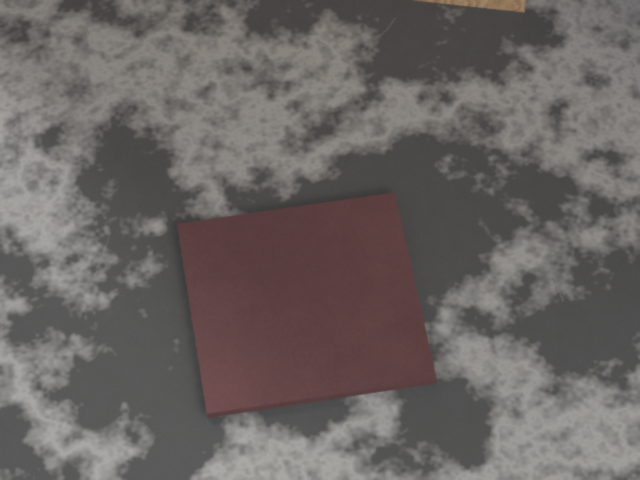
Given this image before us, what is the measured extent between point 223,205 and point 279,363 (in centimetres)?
6.8

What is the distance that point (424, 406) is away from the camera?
2.328 ft

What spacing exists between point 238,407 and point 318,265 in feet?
0.20

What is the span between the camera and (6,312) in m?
0.73

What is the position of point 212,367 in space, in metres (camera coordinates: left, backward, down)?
(0.035, -0.715, 0.041)

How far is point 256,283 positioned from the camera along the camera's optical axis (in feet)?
2.41

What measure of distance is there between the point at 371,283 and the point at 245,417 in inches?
2.51

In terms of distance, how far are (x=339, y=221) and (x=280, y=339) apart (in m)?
0.05

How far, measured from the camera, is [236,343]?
0.72m

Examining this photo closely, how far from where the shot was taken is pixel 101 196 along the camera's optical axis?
758 mm

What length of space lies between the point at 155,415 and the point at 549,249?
0.473 ft

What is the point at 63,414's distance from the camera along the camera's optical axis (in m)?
0.71

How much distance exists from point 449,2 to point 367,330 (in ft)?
0.47

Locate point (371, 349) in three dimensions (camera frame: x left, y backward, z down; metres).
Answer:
(-0.017, -0.718, 0.036)

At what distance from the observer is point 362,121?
30.48 inches

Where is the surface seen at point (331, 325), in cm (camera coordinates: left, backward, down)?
(-0.4, -72.4, 2.8)

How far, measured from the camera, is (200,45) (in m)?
0.80

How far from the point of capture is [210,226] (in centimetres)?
74.7

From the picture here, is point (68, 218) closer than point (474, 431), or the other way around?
point (474, 431)
